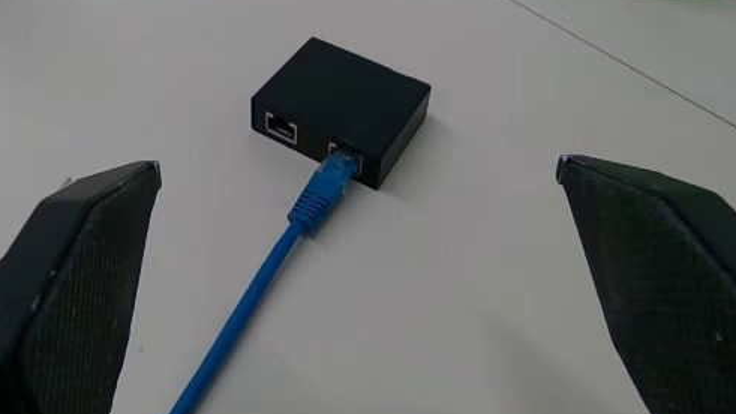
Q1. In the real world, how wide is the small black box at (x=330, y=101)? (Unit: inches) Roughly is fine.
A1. 2in

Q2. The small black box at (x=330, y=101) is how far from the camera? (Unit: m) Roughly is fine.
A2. 0.22m

